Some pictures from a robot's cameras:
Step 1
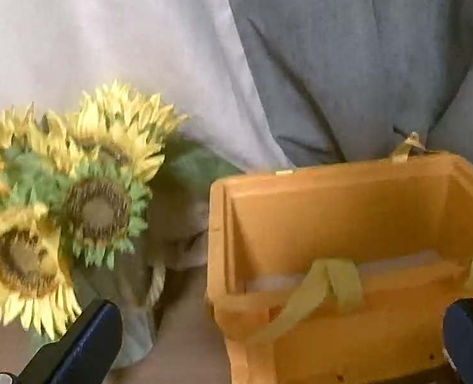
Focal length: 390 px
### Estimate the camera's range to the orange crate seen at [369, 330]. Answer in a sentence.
The orange crate seen at [369, 330] sits 294 mm from the camera.

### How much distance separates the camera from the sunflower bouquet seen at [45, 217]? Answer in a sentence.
The distance from the camera to the sunflower bouquet seen at [45, 217] comes out to 218 mm.

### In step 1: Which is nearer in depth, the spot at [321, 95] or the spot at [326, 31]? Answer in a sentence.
Of the spot at [321, 95] and the spot at [326, 31], nearest the camera position is the spot at [326, 31].

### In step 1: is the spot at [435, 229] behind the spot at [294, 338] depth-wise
Yes

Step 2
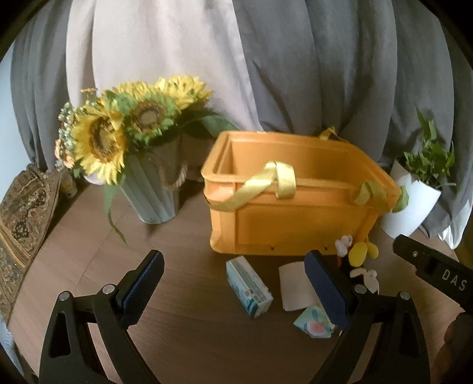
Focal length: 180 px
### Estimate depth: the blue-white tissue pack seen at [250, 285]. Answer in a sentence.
In camera coordinates, the blue-white tissue pack seen at [250, 285] has a depth of 194 mm.

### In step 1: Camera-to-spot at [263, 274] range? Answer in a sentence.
Relative to the camera, the spot at [263, 274] sits at a depth of 471 mm.

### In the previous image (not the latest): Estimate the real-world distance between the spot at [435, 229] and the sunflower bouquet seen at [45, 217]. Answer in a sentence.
Going straight from the spot at [435, 229] to the sunflower bouquet seen at [45, 217] covers 435 mm.

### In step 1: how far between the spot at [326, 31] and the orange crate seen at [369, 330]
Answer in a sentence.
Taking depth into account, the spot at [326, 31] and the orange crate seen at [369, 330] are 279 mm apart.

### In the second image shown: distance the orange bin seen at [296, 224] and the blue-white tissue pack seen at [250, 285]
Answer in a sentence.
The orange bin seen at [296, 224] and the blue-white tissue pack seen at [250, 285] sit about 107 mm from each other.

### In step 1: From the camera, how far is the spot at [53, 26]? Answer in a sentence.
From the lens, the spot at [53, 26] is about 354 mm away.

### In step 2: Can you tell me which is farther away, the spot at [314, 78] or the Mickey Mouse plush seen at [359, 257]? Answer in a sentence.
Measured from the camera, the farther of the spot at [314, 78] and the Mickey Mouse plush seen at [359, 257] is the spot at [314, 78].

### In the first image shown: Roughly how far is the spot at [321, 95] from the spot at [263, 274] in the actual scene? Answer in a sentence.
Going straight from the spot at [321, 95] to the spot at [263, 274] covers 225 mm.

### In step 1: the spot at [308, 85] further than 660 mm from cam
No

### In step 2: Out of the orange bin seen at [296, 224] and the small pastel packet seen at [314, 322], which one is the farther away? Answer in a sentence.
Of the orange bin seen at [296, 224] and the small pastel packet seen at [314, 322], the one farther from the camera is the orange bin.

